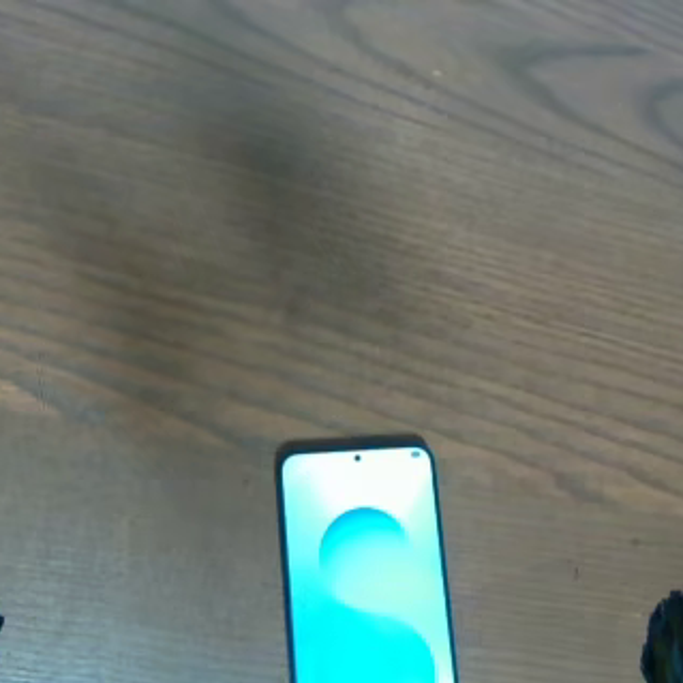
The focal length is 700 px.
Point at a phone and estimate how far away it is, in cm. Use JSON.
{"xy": [365, 574], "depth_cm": 31.2}
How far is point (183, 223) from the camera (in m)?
0.34
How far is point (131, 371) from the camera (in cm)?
31.6
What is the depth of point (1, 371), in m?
0.30
